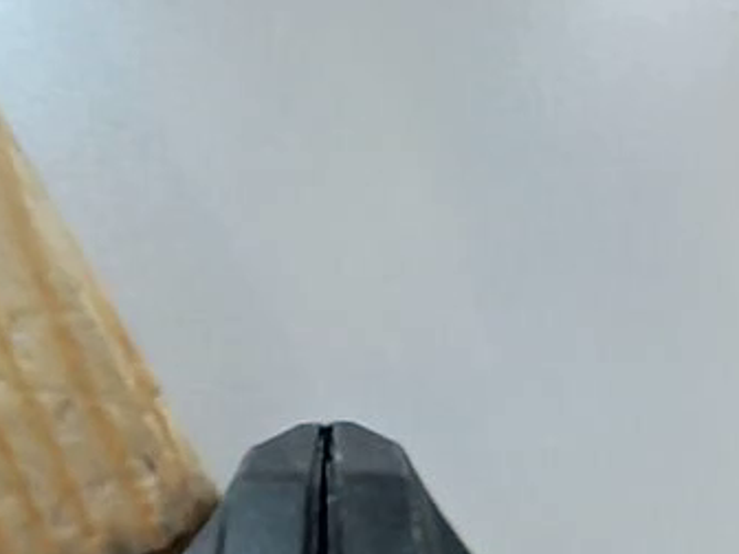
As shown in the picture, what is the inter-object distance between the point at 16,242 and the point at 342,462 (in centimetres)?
4.6

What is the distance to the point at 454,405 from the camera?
10.4 cm

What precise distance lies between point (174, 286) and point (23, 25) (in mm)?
51

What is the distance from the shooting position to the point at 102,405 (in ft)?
0.239

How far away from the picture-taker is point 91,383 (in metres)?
0.073

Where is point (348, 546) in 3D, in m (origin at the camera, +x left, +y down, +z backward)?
(0.002, 0.027, -0.063)

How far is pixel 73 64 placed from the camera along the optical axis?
115 millimetres

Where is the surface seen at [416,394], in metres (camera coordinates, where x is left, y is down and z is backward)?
(-0.007, 0.018, -0.103)

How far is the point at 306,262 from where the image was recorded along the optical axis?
0.358ft

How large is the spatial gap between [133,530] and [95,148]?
0.064 metres

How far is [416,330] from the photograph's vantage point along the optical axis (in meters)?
0.109

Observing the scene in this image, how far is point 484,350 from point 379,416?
0.074ft

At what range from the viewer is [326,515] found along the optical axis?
0.071m

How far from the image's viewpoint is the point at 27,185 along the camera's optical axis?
0.082 meters

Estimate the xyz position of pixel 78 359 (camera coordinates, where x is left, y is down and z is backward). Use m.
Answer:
(0.033, 0.009, -0.074)

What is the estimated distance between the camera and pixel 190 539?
74 mm
